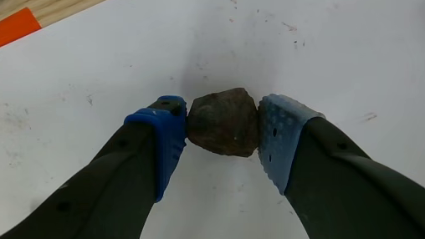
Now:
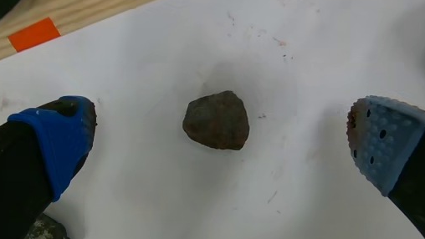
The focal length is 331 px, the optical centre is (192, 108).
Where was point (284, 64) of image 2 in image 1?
[295, 52]
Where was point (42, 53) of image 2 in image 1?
[22, 48]
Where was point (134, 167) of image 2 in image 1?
hidden
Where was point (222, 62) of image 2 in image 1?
[224, 51]
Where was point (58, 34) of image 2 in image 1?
[39, 26]
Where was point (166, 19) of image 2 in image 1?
[159, 5]
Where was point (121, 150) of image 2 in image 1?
hidden
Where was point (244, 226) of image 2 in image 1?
[254, 230]
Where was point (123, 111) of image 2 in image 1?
[116, 110]
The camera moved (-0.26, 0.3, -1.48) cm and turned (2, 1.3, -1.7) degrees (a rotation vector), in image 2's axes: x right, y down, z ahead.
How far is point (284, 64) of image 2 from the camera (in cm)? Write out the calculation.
Same point in image 1: (295, 52)
Lens distortion: small
Without the rotation = (295, 52) rotated by (-2, -1.3, 1.7) degrees = (288, 67)
Parallax in x = 288 − 284 = 4 px, too small to triangulate
Depth ≈ 13.0 cm
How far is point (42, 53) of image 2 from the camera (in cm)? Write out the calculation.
Same point in image 1: (22, 48)
Lens distortion: small
Without the rotation = (22, 48) rotated by (-2, -1.3, 1.7) degrees = (15, 54)
Parallax in x = 15 − 42 = -27 px
Pixels from centre = 15 − 192 = -177 px
Depth = (focal length × move right − pixels from centre × move ahead) / parallax = (331 × (-0.26) − (-177) × (-1.48)) / (-27) = (-86.06 − 261.96) / (-27) = -348.02 / (-27) = 12.9 cm
